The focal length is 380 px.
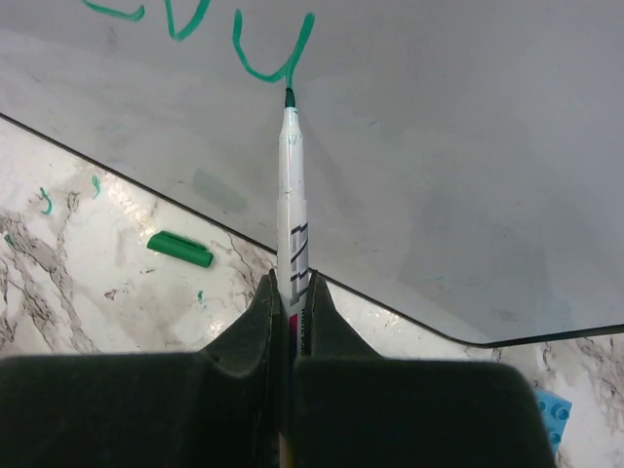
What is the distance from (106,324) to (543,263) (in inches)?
10.29

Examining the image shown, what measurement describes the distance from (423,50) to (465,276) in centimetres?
12.0

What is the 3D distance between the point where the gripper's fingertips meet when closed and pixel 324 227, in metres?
0.06

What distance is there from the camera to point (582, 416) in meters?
0.27

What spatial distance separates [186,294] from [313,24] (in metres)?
0.21

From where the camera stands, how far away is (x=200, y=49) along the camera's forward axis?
127mm

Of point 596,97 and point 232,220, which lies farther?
point 232,220

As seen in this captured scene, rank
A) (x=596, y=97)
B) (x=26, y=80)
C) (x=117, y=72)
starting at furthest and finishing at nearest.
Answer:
1. (x=26, y=80)
2. (x=117, y=72)
3. (x=596, y=97)

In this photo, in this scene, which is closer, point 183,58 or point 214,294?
point 183,58

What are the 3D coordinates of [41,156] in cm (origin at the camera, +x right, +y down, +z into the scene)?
(-18.6, -5.4, 25.7)

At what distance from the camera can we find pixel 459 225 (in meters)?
0.15

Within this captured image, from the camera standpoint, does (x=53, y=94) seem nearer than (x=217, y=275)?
Yes

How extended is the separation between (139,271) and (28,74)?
0.13 meters

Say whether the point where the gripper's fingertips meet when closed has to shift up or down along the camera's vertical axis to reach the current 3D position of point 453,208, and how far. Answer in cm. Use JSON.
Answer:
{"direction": "up", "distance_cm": 3.0}

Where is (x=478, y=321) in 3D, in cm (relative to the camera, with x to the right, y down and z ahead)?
(9.6, 5.0, 22.4)

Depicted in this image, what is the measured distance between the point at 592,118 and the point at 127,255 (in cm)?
26.1

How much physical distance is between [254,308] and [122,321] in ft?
0.64

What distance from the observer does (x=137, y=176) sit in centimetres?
25.2

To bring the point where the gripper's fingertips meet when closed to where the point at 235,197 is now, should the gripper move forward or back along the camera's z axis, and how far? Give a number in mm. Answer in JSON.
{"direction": "forward", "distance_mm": 67}

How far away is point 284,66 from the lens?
0.12 meters

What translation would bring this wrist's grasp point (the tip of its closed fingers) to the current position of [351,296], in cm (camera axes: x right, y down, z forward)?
(3.2, 2.3, 11.8)

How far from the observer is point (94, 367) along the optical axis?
0.111 ft

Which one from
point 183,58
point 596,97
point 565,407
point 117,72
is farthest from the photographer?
point 565,407

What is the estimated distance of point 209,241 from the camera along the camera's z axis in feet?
0.86

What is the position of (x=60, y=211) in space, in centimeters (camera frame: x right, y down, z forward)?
(-17.3, -1.7, 25.8)

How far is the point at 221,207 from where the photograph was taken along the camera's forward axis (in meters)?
0.24

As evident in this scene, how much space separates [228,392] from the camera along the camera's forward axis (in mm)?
44
